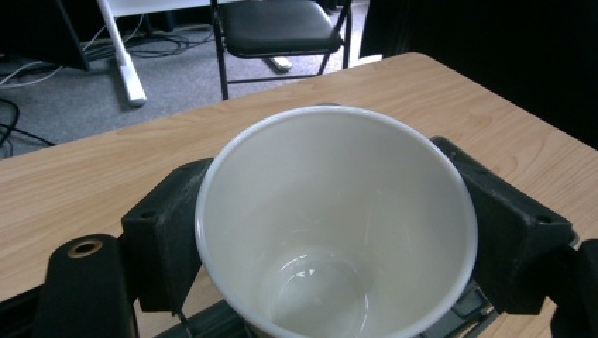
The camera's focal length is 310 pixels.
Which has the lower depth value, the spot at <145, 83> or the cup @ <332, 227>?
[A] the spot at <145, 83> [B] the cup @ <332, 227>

[B]

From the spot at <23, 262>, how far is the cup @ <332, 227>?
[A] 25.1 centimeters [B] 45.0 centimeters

[A]

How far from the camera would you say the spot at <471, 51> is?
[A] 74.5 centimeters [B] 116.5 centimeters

[B]

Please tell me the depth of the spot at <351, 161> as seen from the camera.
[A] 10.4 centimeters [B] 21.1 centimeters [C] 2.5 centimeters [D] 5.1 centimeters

[A]

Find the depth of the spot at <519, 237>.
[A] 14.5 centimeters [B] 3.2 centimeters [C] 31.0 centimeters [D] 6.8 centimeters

[D]

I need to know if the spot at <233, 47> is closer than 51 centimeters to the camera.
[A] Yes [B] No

[B]

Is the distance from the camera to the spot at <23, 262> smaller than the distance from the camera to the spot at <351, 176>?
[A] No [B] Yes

[A]

